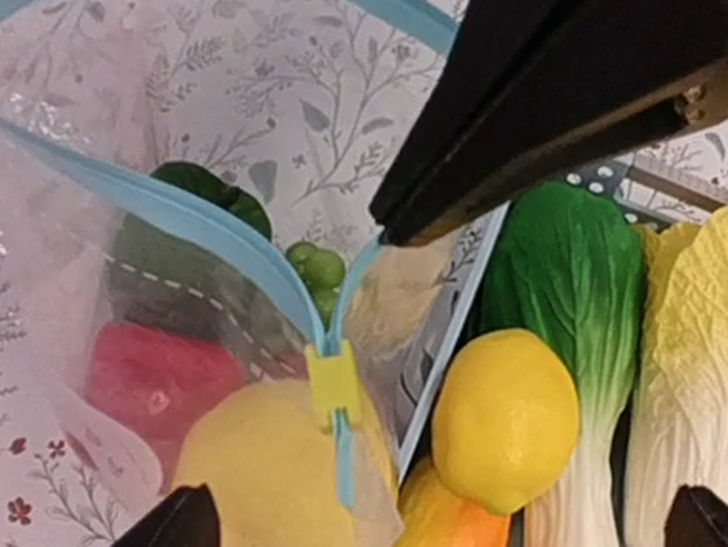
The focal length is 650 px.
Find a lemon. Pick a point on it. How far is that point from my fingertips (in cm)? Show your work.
Where the fingertips would meet: at (441, 524), depth ≈ 9.4 cm
Lemon: at (507, 414), depth ≈ 25.7 cm
Ahead = object depth - fingertip depth = 25.7 - 9.4 = 16.3 cm
Right of the fingertips ≈ 2.8 cm
Down from the fingertips ≈ 3.8 cm
Distance = sqrt(ahead^2 + right^2 + down^2) = sqrt(16.3^2 + 2.8^2 + 3.8^2) = 17.0 cm
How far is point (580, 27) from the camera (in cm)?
9.6
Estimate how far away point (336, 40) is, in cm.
49.1
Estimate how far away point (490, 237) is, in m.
0.331
